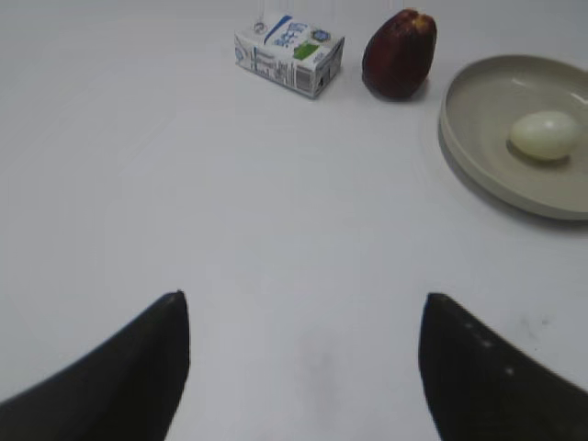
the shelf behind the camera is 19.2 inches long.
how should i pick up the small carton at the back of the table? grip it gently by its sides so the carton doesn't get crushed.
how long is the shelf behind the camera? 19.2 inches
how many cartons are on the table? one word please one
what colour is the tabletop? white or very pale grey
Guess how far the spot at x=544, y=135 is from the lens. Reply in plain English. Roughly 0.431 m from the viewpoint.
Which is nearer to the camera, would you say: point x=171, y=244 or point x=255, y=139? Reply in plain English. Closer: point x=171, y=244
